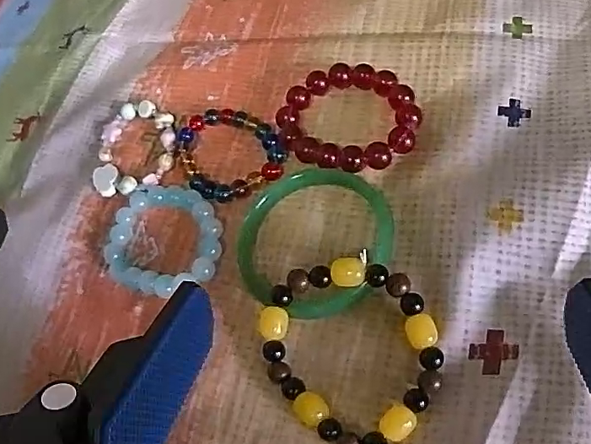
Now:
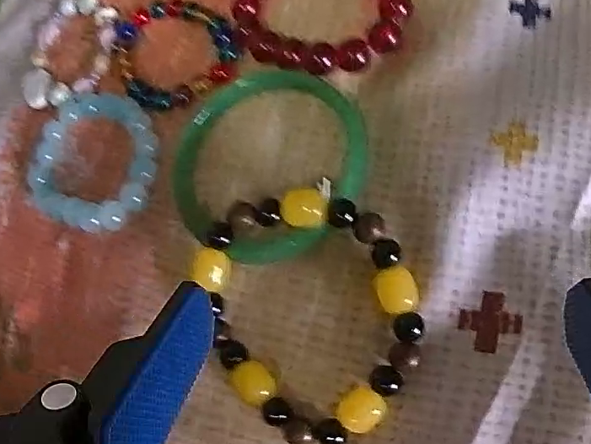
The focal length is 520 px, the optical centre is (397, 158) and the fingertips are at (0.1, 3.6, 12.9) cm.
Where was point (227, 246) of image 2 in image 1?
[286, 305]
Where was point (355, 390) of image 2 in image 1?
[391, 409]
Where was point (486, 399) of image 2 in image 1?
[494, 409]
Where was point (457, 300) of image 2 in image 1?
[468, 337]
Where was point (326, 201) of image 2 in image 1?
[364, 266]
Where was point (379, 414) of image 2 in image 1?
[411, 425]
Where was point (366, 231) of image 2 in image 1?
[396, 287]
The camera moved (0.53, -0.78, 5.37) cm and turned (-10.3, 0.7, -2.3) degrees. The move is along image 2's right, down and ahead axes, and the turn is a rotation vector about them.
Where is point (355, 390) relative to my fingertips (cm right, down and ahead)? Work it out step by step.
Same point in image 1: (391, 409)
Lens distortion: too large to triangulate
Depth: about 14.2 cm
Right of the camera: about -1.2 cm
Down from the camera: about 6.8 cm
From the fingertips = (right, down, depth) - fingertips = (-1.2, 6.8, 14.2) - (0.1, 3.6, 12.9) = (-1.3, 3.2, 1.3) cm
Between the fingers? no
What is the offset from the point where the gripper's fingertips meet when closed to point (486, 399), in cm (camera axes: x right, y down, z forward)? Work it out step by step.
Same point in image 1: (494, 409)
Lens distortion: too large to triangulate
Depth: about 14.0 cm
Right of the camera: about 2.6 cm
Down from the camera: about 7.1 cm
From the fingertips = (right, down, depth) - fingertips = (2.6, 7.1, 14.0) - (0.1, 3.6, 12.9) = (2.5, 3.5, 1.1) cm
Between the fingers? no
